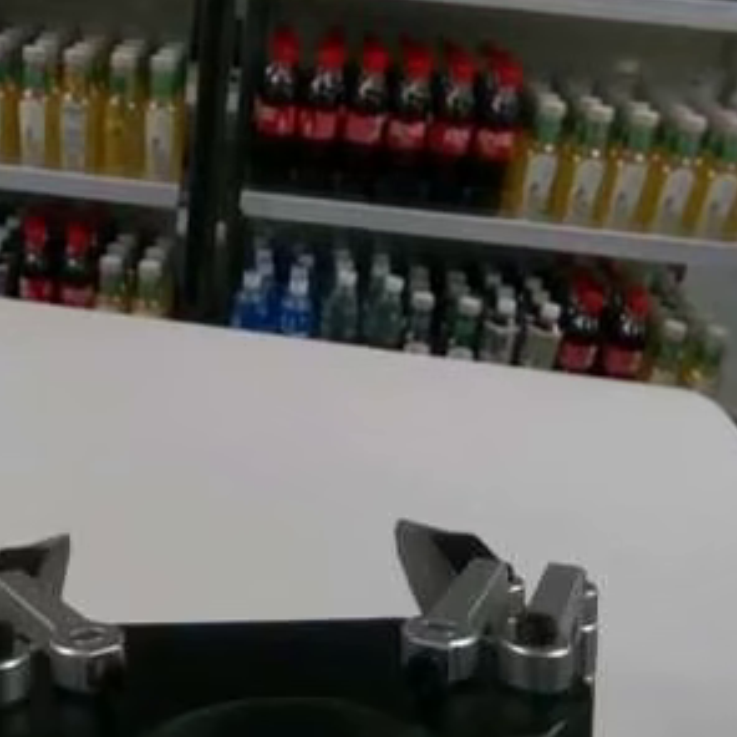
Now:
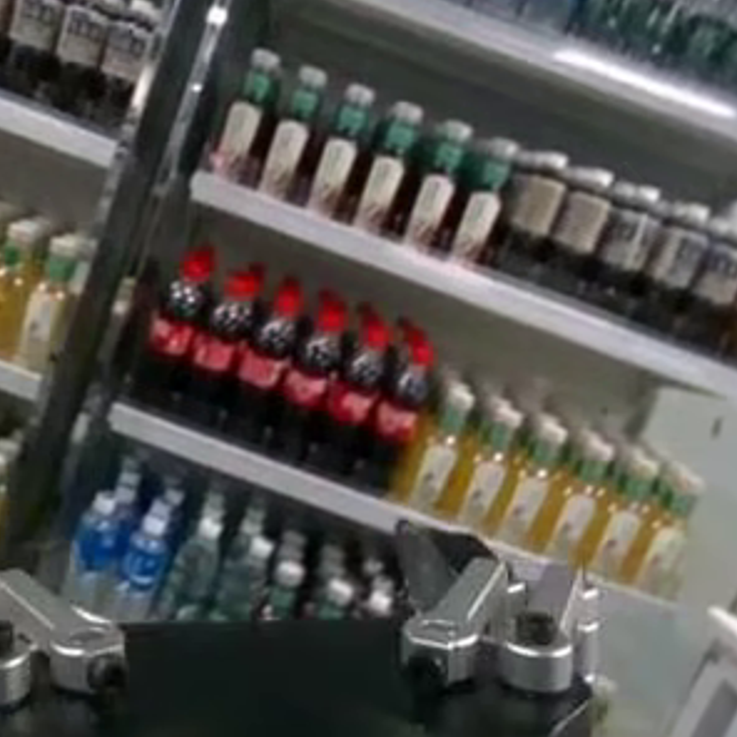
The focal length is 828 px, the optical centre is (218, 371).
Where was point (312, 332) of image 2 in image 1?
[402, 80]
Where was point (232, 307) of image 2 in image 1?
[326, 77]
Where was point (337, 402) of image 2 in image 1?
[438, 139]
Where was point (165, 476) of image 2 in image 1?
[293, 245]
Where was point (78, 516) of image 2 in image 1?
[233, 295]
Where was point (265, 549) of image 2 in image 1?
[398, 284]
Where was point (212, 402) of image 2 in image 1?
[326, 168]
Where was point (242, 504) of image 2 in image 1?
[368, 252]
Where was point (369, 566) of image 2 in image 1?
[490, 279]
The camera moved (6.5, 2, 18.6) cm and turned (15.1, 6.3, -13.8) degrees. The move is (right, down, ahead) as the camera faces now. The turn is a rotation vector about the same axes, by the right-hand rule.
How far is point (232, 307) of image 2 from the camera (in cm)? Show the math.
Match in image 1: (326, 77)
Lens distortion: small
With the camera's turn undone = (326, 77) rotated by (-15.1, -6.3, 13.8) degrees = (269, 328)
Shift in x = 269 - 232 = 37 px
Pixels from centre = 269 - 218 = 51 px
Depth = (focal length * move right - pixels from centre * move ahead) / shift = (828 * 6.5 - 51 * 18.6) / 37 = (5382 - 948.6) / 37 = 4433.4 / 37 = 119.8 cm
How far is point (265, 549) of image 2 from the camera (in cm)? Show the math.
Match in image 1: (398, 284)
Lens distortion: small
With the camera's turn undone = (398, 284) rotated by (-15.1, -6.3, 13.8) degrees = (296, 536)
Shift in x = 296 - 265 = 31 px
Pixels from centre = 296 - 218 = 78 px
Depth = (focal length * move right - pixels from centre * move ahead) / shift = (828 * 6.5 - 78 * 18.6) / 31 = (5382 - 1450.8) / 31 = 3931.2 / 31 = 126.8 cm
